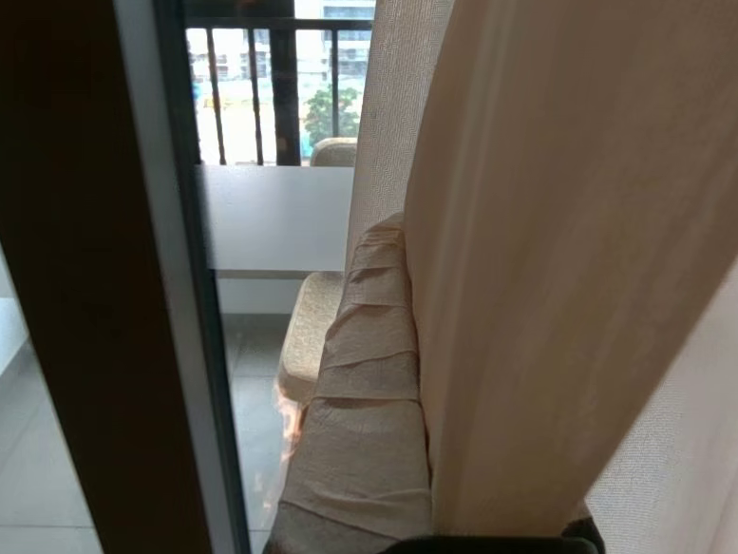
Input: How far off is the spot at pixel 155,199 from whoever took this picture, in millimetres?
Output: 341 mm
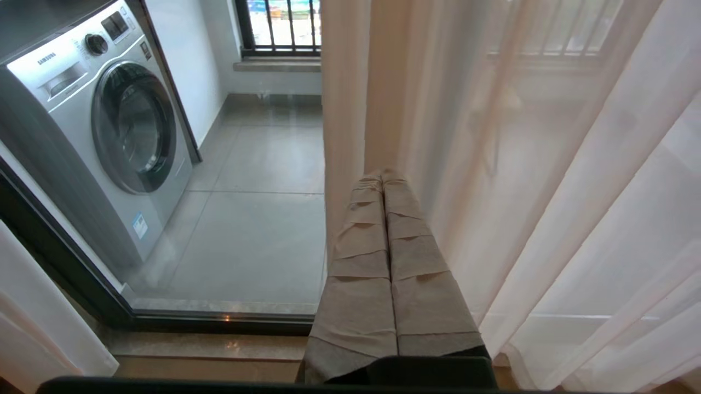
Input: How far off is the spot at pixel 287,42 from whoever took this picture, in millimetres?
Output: 1962 mm
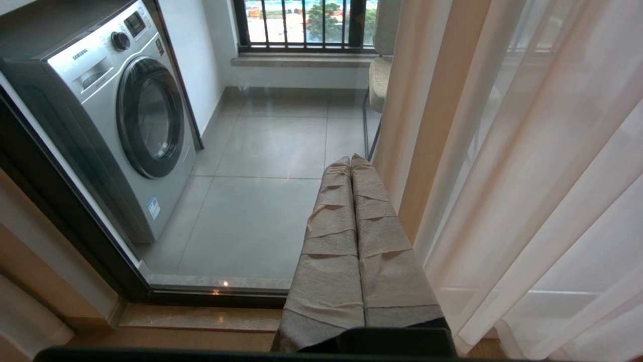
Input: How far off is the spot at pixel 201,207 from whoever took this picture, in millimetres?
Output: 1507 mm
